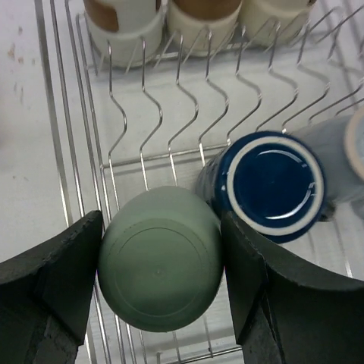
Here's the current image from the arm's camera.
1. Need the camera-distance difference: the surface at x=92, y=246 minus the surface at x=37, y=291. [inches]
2.0 inches
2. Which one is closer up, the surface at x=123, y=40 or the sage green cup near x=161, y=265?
the sage green cup near x=161, y=265
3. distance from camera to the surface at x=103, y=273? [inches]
5.0 inches
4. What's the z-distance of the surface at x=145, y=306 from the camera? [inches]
4.9 inches
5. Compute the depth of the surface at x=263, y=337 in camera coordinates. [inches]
3.2 inches
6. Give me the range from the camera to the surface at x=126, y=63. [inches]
11.7 inches
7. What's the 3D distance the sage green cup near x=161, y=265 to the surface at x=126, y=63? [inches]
9.4 inches
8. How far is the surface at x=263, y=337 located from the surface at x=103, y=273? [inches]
2.9 inches
